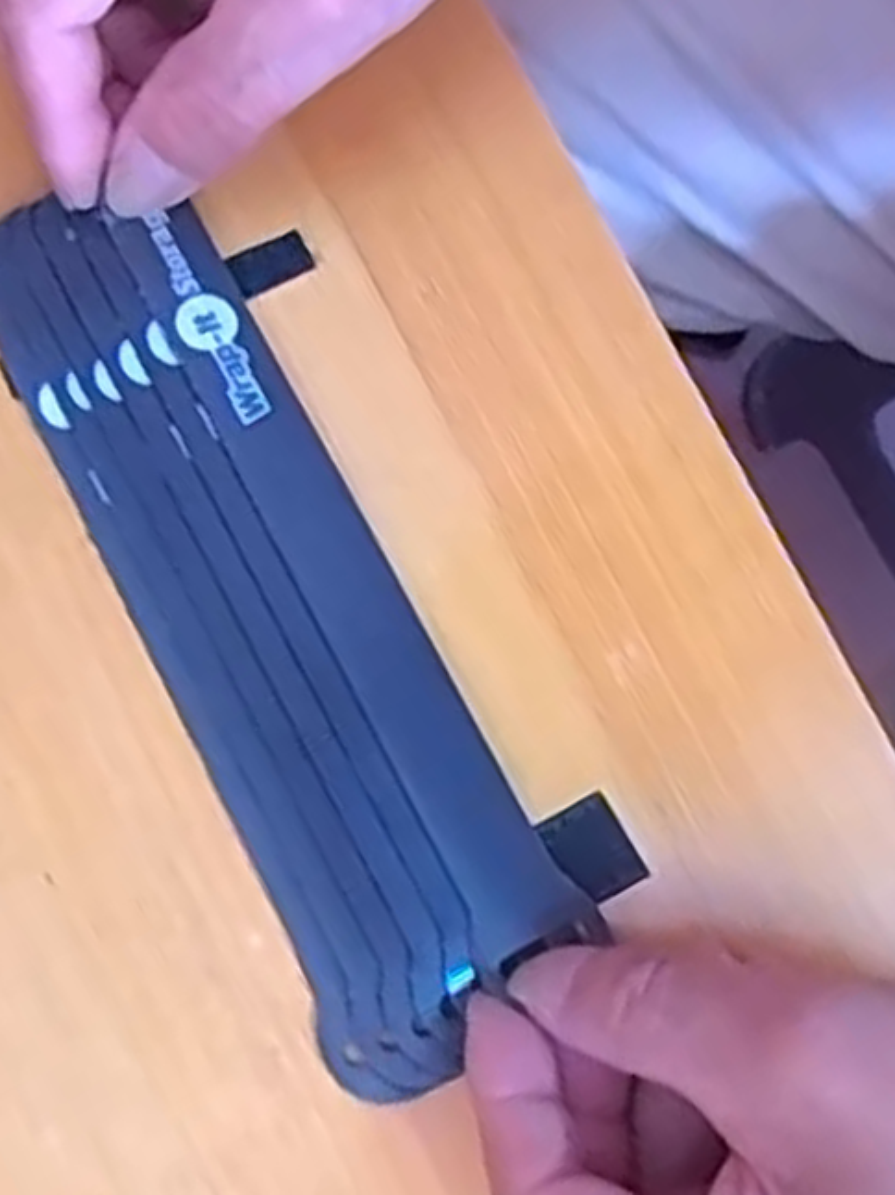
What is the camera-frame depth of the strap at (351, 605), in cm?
27.3
